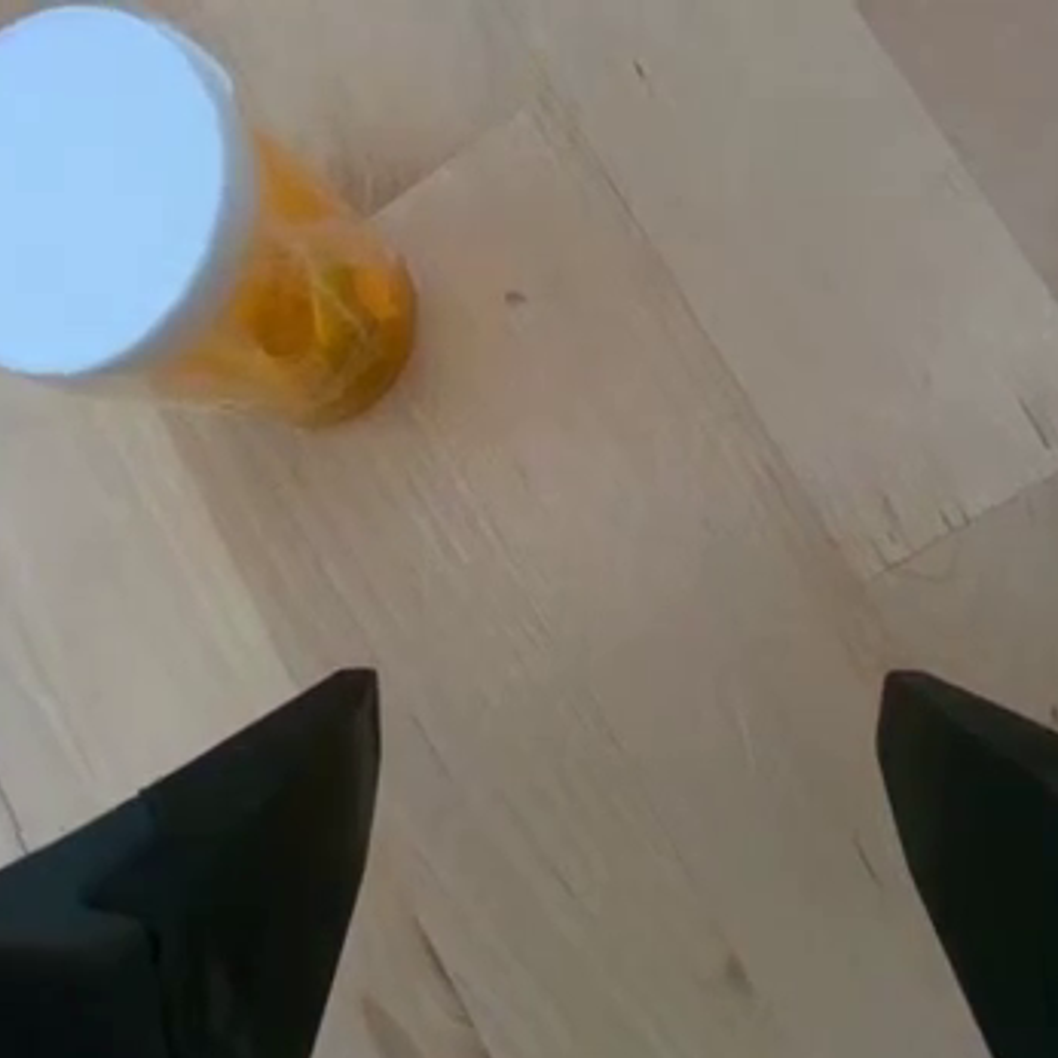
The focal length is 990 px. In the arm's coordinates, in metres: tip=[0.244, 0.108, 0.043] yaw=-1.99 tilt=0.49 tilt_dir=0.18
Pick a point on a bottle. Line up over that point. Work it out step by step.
Bottle: pixel (148, 261)
Spot straight below the gripper: (715, 677)
Offset right in the image ≈ -0.056 m
Offset up in the image ≈ 0.053 m
Image right, in the arm's axes = (cos(yaw), sin(yaw)) = (cos(-1.99), sin(-1.99)) = (-0.407, -0.913)
Image up, in the arm's axes = (-sin(yaw), cos(yaw)) = (0.913, -0.407)
Move = offset right × image right + offset up × image up = -0.056 × (-0.407, -0.913) + 0.053 × (0.913, -0.407) = (0.071, 0.030) m
New position = tip + move = (0.244, 0.108) + (0.071, 0.030) = (0.315, 0.138) m
Length of the move = √(0.071² + 0.030²) = 0.077 m
Lined up already (within 0.02 m)? 0.077 ≥ 0.02, so no
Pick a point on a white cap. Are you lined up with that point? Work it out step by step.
White cap: pixel (81, 178)
Spot straight below the gripper: (715, 677)
Offset right in the image ≈ -0.066 m
Offset up in the image ≈ 0.064 m
Image right, in the arm's axes = (cos(yaw), sin(yaw)) = (cos(-1.99), sin(-1.99)) = (-0.407, -0.913)
Image up, in the arm's axes = (-sin(yaw), cos(yaw)) = (0.913, -0.407)
Move = offset right × image right + offset up × image up = -0.066 × (-0.407, -0.913) + 0.064 × (0.913, -0.407) = (0.085, 0.034) m
New position = tip + move = (0.244, 0.108) + (0.085, 0.034) = (0.329, 0.142) m
Length of the move = √(0.085² + 0.034²) = 0.092 m
Lined up (within 0.02 m)? 0.092 ≥ 0.02, so no
